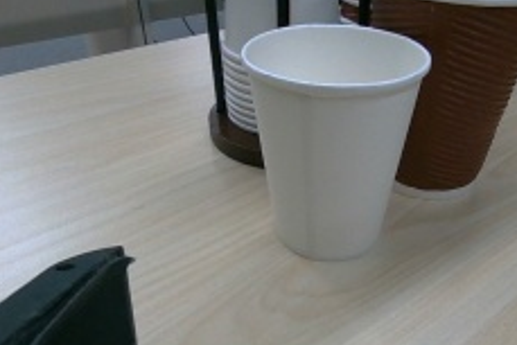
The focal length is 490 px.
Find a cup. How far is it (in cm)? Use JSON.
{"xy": [337, 73], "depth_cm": 23.6}
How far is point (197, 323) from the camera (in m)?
0.20
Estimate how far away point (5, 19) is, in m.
1.29
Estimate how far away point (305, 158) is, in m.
0.21
